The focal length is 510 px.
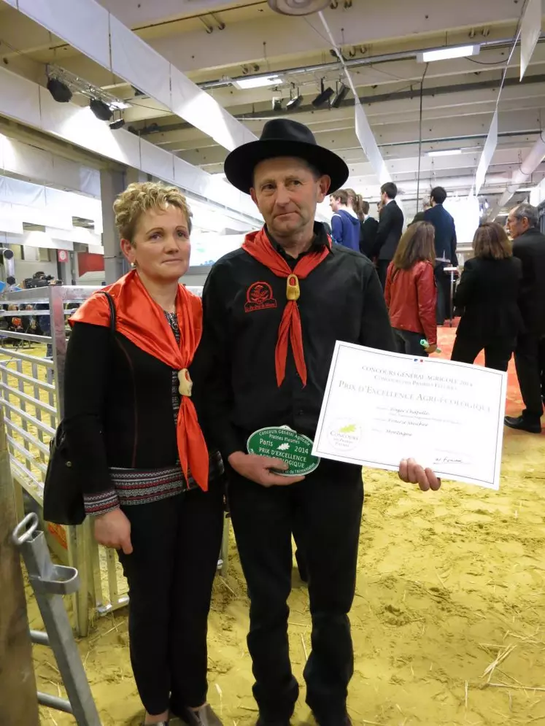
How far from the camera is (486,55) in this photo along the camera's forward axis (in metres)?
6.48

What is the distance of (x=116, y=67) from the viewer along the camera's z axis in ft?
15.1

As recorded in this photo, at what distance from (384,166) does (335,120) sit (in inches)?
55.2

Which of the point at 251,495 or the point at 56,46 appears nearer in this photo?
the point at 251,495

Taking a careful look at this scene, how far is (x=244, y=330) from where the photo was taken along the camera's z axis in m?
1.32

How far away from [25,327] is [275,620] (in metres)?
11.8

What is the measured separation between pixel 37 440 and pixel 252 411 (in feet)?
4.47

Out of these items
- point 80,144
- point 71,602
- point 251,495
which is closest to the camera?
point 251,495

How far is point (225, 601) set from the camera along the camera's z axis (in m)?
2.21

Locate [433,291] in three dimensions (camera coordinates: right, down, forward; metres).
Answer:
(1.14, -0.51, 3.65)

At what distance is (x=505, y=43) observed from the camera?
582 cm

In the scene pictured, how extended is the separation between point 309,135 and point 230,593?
1.88m

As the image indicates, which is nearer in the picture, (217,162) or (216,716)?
(216,716)

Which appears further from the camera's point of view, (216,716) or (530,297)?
(530,297)

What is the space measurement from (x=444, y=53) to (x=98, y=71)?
4.24m

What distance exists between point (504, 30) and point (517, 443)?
16.5ft

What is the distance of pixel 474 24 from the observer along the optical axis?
16.1ft

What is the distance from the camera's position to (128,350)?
1.26 metres

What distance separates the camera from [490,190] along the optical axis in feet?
47.2

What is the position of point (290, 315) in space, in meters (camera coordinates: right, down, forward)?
(0.05, -0.12, 1.26)

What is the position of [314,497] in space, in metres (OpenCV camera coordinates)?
(0.11, 0.34, 1.31)

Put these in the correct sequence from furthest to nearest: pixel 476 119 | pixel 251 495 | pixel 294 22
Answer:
pixel 476 119, pixel 294 22, pixel 251 495

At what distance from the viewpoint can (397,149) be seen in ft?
34.3
